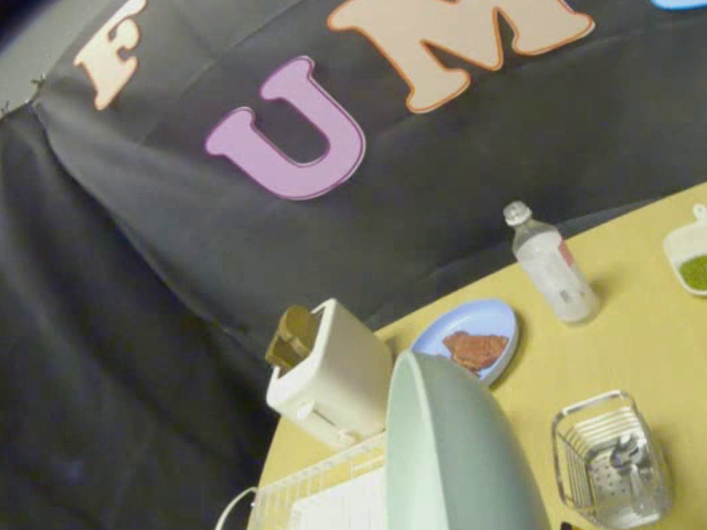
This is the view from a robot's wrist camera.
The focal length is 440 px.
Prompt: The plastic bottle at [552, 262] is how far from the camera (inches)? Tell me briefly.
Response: Looks like 18.3 inches.

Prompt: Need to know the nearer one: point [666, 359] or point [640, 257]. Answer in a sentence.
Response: Point [666, 359] is the nearer one.

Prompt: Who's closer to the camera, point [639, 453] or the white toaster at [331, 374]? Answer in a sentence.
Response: Point [639, 453] is nearer the lens.

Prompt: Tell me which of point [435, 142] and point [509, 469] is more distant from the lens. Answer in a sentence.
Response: Point [435, 142], it's more distant.

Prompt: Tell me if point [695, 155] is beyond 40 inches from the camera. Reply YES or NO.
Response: NO

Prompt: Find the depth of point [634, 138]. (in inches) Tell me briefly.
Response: Somewhere near 24.3 inches.

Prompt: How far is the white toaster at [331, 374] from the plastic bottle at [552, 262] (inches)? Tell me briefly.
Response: Just about 12.7 inches.

